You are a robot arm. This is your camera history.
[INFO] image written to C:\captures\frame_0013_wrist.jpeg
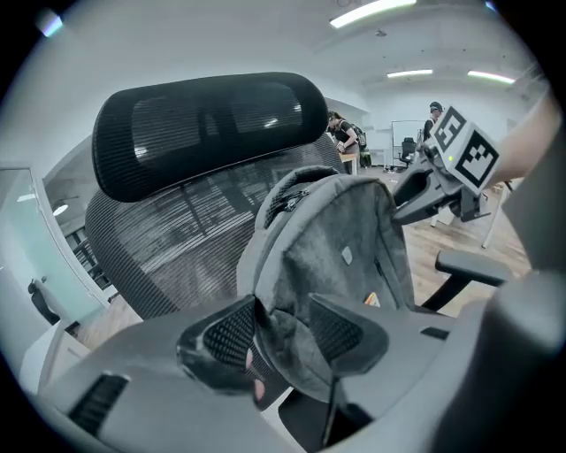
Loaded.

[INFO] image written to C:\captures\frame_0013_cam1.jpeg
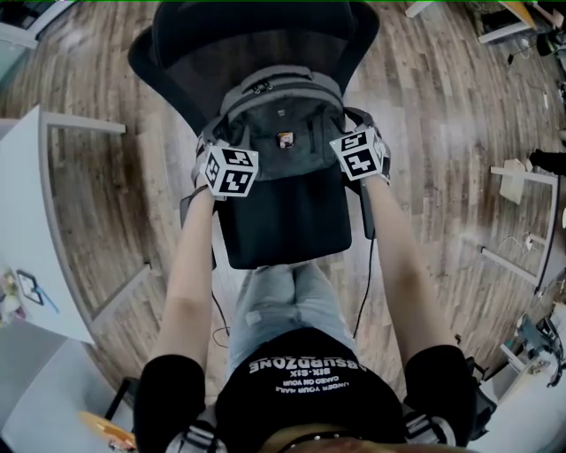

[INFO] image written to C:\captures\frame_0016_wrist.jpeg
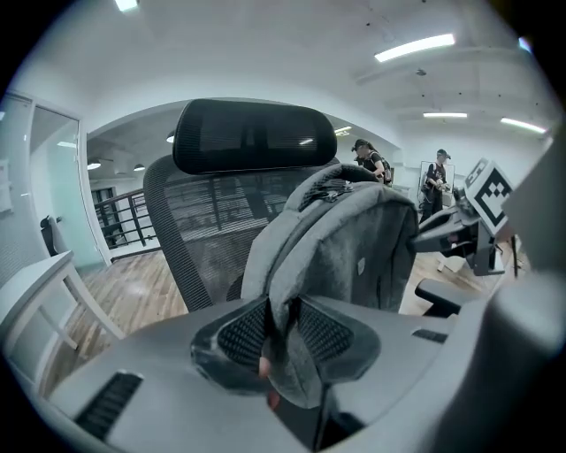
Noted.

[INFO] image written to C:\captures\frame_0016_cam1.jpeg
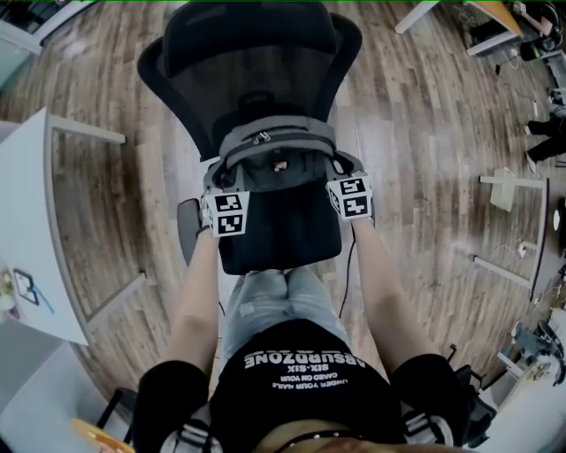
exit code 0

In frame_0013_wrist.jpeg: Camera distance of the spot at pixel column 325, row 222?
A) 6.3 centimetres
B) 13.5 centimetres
B)
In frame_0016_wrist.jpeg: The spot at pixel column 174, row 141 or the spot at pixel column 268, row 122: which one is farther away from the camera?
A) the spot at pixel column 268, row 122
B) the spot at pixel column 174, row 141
A)
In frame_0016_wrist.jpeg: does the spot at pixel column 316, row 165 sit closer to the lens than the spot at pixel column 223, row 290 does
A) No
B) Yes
A)
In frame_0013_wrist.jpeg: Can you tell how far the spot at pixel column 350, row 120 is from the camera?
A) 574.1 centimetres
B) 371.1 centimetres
B)
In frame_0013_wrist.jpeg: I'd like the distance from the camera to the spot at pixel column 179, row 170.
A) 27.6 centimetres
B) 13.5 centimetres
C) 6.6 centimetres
B)
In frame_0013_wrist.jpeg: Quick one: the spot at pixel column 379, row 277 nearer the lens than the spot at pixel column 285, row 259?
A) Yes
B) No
B)
